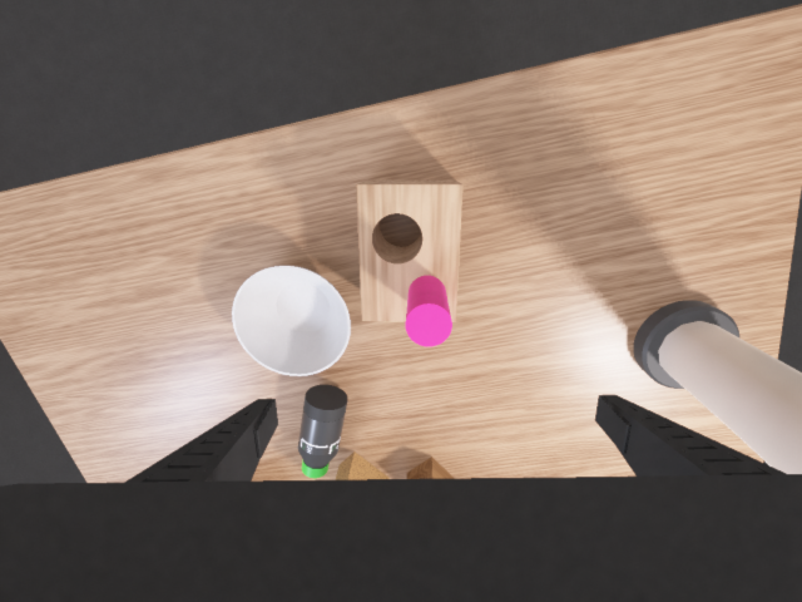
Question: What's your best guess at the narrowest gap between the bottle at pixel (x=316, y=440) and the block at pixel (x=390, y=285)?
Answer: 11.3 centimetres

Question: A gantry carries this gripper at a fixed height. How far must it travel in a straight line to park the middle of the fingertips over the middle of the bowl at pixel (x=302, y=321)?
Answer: 14.5 centimetres

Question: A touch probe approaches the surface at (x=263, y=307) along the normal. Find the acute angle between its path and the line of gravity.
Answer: 50°

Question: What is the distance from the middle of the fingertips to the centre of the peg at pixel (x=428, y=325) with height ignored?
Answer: 3.8 centimetres

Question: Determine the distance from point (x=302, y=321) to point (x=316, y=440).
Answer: 12.5 centimetres

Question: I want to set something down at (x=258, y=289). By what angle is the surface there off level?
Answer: 57°

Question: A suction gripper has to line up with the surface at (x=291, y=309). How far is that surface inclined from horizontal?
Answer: 0°

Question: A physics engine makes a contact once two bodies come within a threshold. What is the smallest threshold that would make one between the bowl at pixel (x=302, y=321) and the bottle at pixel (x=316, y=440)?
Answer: 3.5 centimetres

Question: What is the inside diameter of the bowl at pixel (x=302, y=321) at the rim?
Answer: 10.6 centimetres

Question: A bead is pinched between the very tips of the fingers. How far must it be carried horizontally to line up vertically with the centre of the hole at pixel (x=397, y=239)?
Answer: 2.4 centimetres

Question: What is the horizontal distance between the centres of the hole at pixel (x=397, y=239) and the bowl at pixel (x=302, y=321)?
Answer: 13.0 centimetres

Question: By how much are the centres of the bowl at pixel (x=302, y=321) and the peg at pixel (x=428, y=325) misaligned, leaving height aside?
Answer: 13.0 centimetres

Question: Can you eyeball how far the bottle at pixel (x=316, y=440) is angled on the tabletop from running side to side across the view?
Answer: 78°

